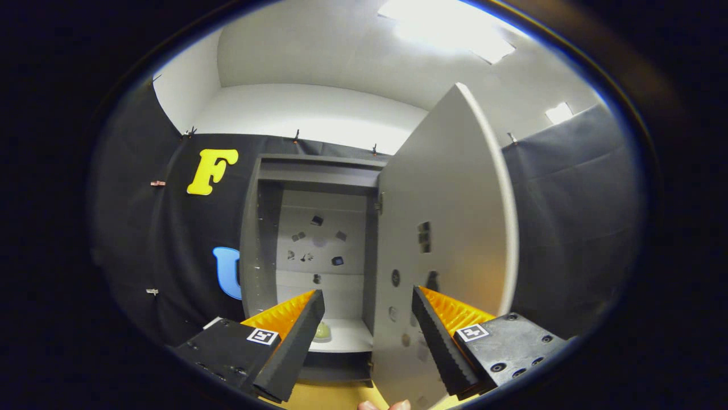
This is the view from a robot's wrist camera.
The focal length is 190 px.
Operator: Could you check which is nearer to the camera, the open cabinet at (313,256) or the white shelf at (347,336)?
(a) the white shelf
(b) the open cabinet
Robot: (a)
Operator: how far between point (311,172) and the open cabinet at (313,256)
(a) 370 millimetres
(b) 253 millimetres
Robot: (a)
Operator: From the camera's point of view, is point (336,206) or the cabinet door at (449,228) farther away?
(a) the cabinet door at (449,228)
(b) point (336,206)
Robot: (b)
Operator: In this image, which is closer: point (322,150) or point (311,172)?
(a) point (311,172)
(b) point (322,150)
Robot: (a)
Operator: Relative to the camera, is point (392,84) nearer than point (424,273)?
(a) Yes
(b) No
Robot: (b)
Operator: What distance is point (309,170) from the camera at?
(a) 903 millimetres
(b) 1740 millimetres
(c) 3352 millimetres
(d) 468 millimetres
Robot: (d)
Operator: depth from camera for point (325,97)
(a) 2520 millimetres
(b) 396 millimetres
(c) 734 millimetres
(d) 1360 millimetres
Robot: (d)
